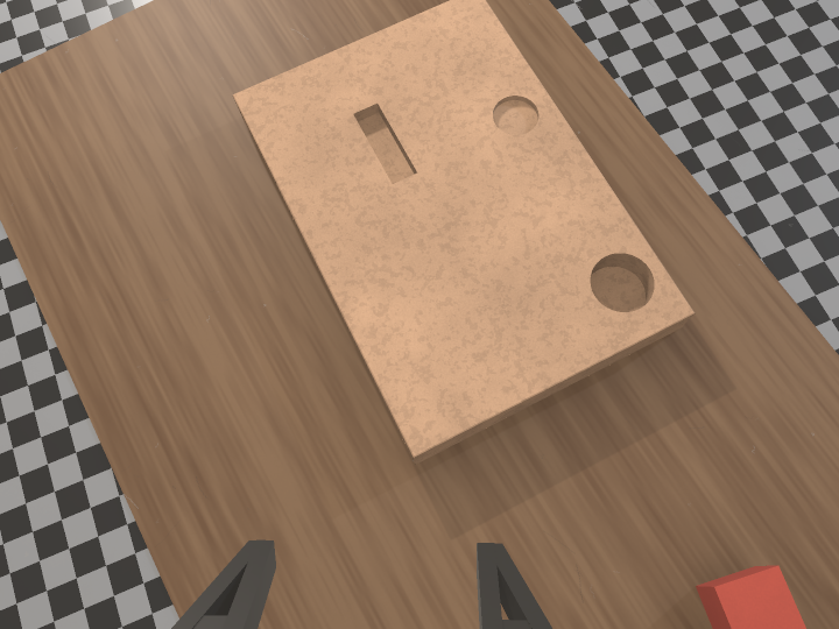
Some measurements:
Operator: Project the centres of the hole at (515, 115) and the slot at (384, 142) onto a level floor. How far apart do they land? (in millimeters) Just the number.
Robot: 67
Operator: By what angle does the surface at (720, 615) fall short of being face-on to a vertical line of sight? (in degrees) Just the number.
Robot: 89
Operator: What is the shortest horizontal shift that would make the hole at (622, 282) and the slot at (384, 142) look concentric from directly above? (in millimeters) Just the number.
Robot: 134
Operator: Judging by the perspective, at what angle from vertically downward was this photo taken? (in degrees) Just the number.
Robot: 19
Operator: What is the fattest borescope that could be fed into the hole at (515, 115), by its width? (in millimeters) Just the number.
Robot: 23
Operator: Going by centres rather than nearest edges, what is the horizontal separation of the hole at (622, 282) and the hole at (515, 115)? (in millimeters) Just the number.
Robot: 101
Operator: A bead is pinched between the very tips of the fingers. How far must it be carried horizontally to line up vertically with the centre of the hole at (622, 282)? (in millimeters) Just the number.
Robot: 155
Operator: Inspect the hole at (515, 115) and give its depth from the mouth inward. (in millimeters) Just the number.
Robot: 4
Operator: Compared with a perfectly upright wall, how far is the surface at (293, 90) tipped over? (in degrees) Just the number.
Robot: 90
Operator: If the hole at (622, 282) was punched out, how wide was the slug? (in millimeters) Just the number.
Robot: 29
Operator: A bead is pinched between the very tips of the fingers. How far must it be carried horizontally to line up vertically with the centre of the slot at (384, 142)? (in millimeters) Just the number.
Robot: 201
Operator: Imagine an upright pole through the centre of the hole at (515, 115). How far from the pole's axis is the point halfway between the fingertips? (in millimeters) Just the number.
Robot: 219
